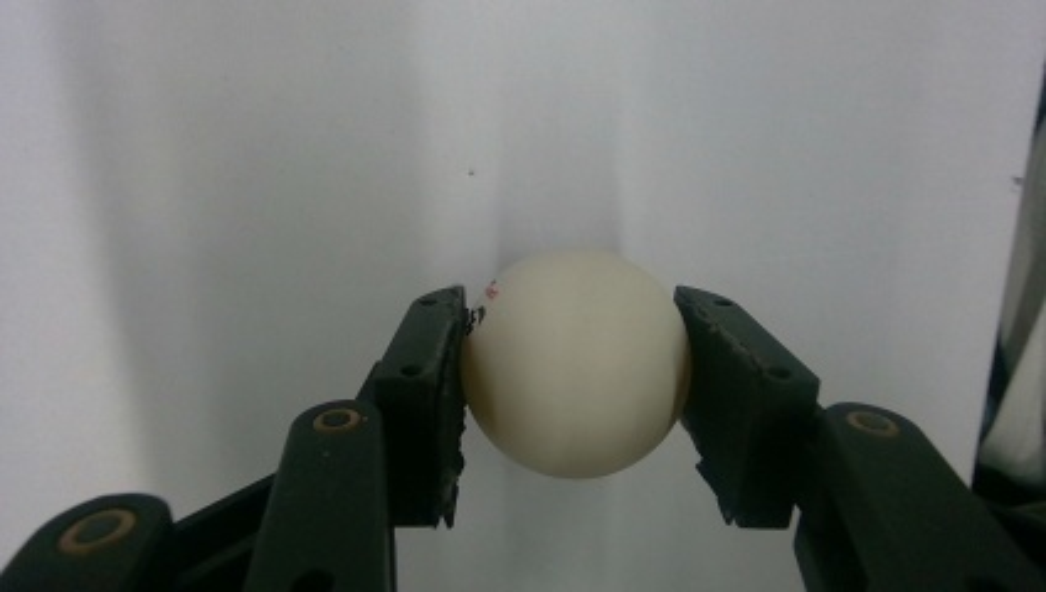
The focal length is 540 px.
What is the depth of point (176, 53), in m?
0.12
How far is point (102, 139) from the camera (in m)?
0.12
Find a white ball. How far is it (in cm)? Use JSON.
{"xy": [576, 351], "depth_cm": 7.4}
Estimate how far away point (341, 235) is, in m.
0.13
